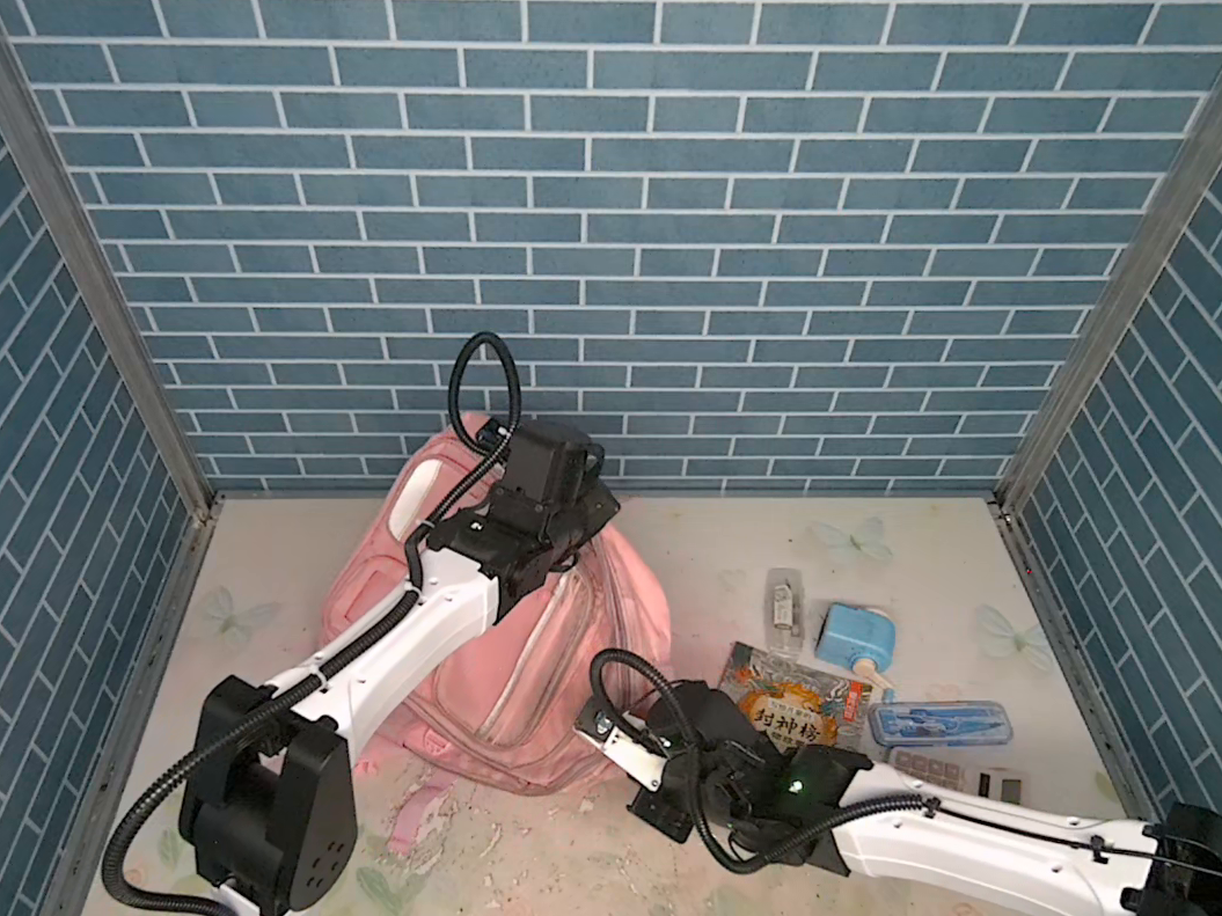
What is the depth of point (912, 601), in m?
1.120
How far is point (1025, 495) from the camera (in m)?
1.249
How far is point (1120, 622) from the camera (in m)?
1.045
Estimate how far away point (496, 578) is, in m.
0.625
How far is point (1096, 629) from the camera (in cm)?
109.5
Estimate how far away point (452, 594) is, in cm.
60.0
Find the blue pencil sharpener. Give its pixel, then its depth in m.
(849, 634), 1.025 m
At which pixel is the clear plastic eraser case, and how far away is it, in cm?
(787, 587), 111.6 cm
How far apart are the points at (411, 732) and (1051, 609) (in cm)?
88.1
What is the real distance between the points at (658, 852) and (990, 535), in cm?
68.6
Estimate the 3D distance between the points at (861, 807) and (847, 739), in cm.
45.7
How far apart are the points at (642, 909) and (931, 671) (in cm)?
47.1
